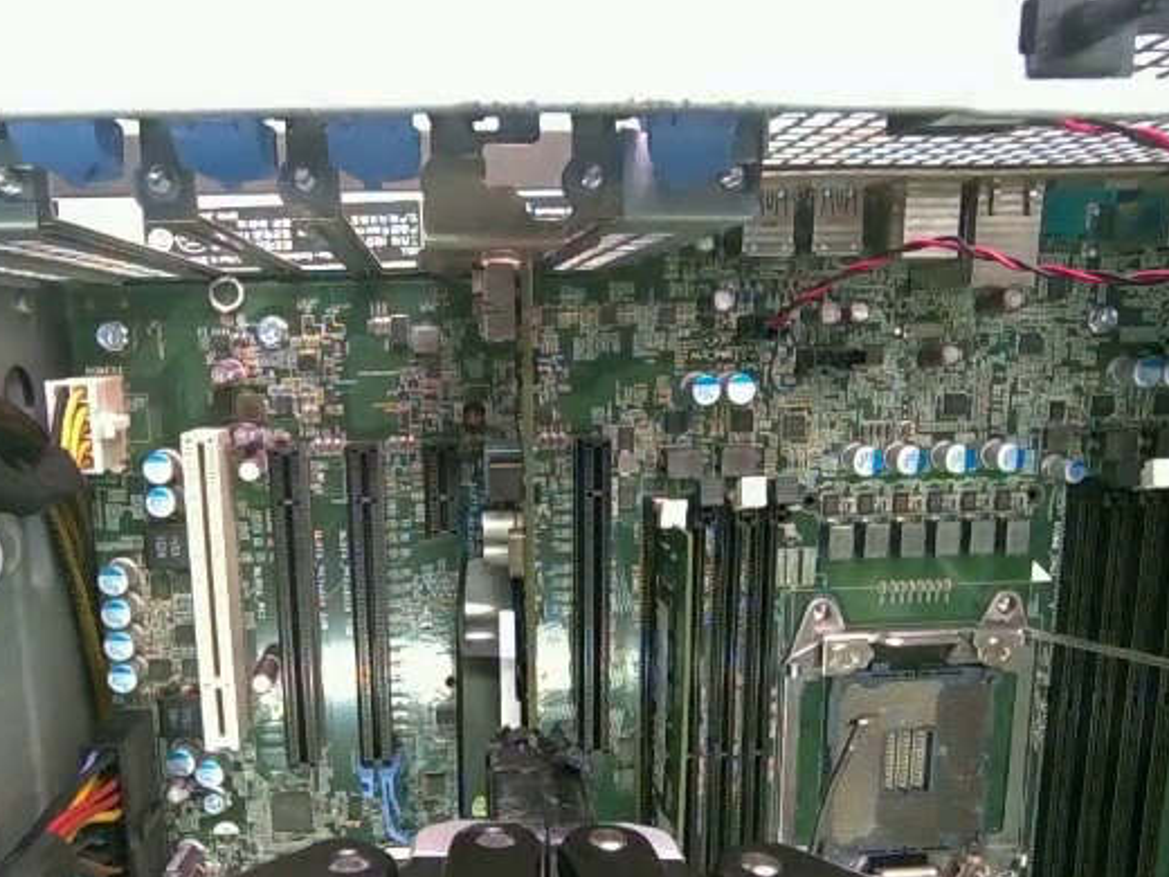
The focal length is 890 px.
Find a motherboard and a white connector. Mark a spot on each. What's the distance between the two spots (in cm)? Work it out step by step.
Motherboard: at (808, 518), depth ≈ 24.9 cm
White connector: at (207, 473), depth ≈ 22.5 cm
Difference across the image ≈ 16.2 cm
Depth difference = 24.9 − 22.5 = 2.4 cm
Straight-line distance = √(difference across the image² + depth difference²) = √(16.2² + 2.4²) = 16.4 cm
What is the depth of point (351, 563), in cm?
24.3
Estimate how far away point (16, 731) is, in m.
0.210
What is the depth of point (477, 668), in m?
0.183
